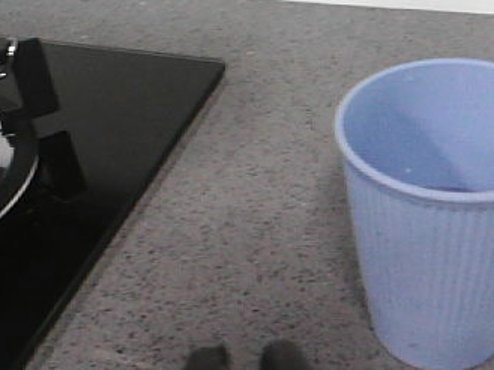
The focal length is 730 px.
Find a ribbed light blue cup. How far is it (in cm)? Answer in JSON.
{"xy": [461, 148], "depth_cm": 29.7}
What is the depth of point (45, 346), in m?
0.335
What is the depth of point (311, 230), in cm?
37.5
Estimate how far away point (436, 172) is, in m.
0.308
